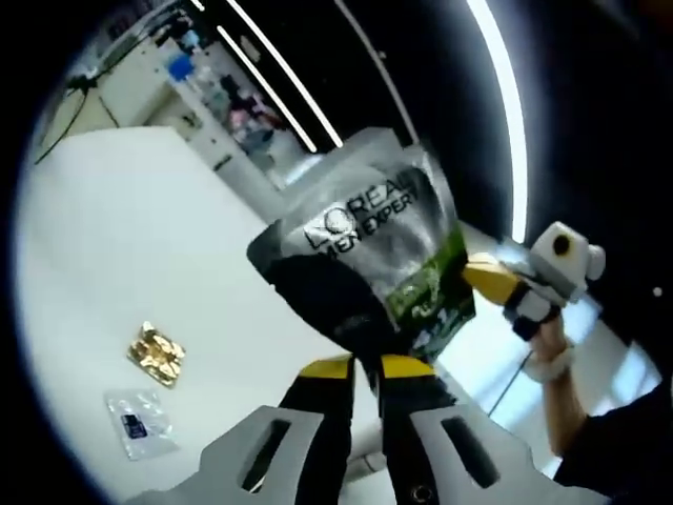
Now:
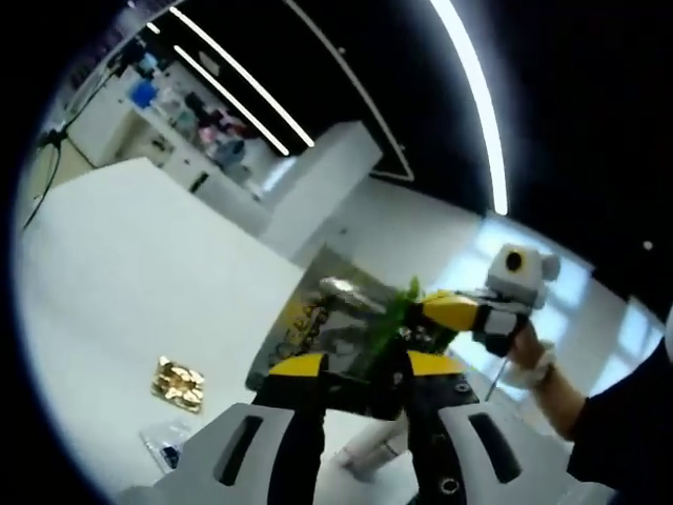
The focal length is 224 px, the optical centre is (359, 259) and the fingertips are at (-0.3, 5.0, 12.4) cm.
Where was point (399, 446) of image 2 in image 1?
[378, 462]
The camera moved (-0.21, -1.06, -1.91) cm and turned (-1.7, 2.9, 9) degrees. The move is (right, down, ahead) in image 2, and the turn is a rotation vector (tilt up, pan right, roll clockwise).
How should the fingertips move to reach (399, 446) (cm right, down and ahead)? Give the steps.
Same point in image 1: (378, 462)
Lens distortion: too large to triangulate
Depth by eye ≈ 20.3 cm
Right of the camera ≈ 4.9 cm
Down from the camera ≈ 23.4 cm
From the fingertips = (right, down, depth) - fingertips = (4.9, 23.4, 20.3) - (-0.3, 5.0, 12.4) = (5.2, 18.4, 7.9) cm
Would closing now pinch that exact spot? no
